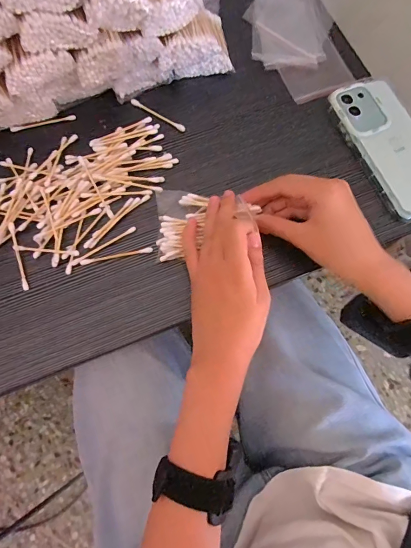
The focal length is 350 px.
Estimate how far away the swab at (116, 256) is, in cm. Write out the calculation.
Edge pixels: (79, 263), (153, 249)
Actual span ≈ 7.4 cm
Span in pixels = sqrt((153 - 79)^2 + (263 - 249)^2) = 75 px
Depth = focal length * actual span / span in pixels = 350 * 7.4 / 75 = 34.5 cm
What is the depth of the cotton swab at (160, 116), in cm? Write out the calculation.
Edge pixels: (130, 100), (185, 131)
Actual span ≈ 7.0 cm
Span in pixels = sqrt((185 - 130)^2 + (131 - 100)^2) = 63 px
Depth = focal length * actual span / span in pixels = 350 * 7.0 / 63 = 38.9 cm
